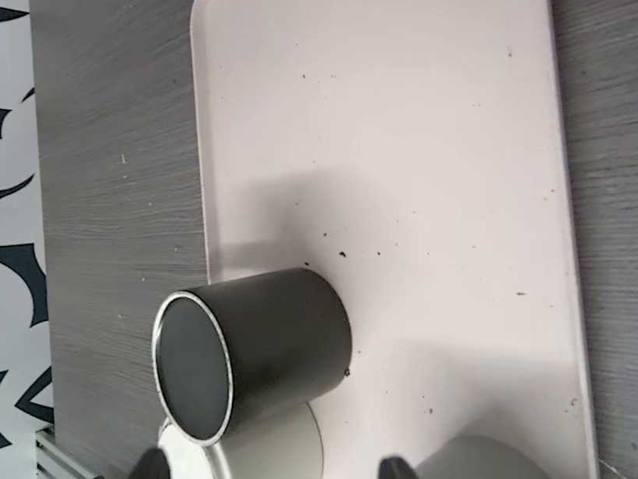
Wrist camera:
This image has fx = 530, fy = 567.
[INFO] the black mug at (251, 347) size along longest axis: 12.1 cm
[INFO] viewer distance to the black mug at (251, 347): 28.1 cm
